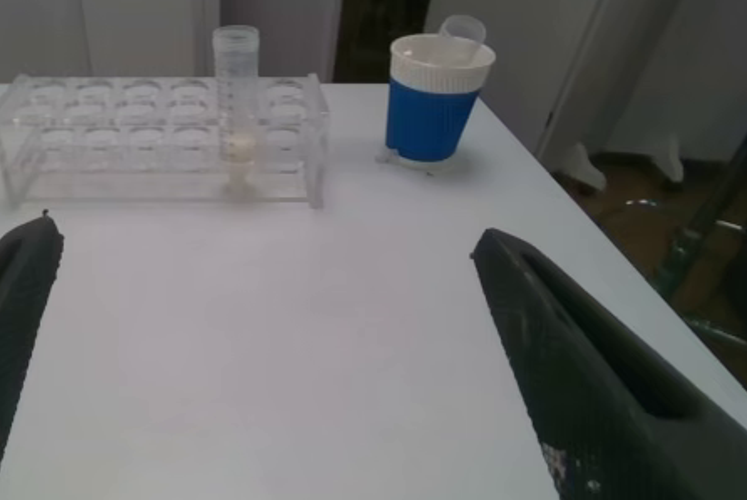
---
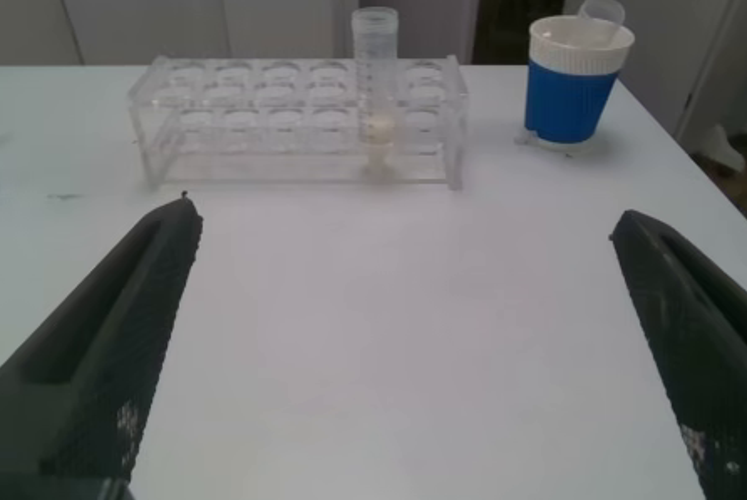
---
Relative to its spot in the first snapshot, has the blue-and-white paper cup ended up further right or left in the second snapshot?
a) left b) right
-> b
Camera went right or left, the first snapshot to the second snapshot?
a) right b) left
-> b
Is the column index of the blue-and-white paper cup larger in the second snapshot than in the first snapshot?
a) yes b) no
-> a
